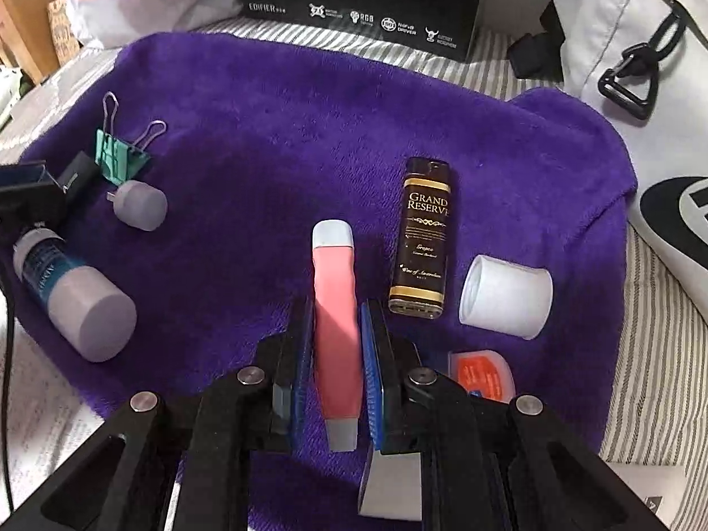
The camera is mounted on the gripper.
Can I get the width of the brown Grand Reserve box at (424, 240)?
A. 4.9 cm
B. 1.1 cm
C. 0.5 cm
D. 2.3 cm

D

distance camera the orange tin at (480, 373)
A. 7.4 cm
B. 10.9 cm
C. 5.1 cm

B

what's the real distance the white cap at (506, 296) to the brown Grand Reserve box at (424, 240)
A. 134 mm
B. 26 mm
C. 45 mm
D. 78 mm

C

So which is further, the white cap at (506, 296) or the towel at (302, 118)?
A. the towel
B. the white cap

A

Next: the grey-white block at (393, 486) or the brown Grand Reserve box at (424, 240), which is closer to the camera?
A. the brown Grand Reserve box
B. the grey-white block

B

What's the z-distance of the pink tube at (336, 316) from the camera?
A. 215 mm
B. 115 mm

B

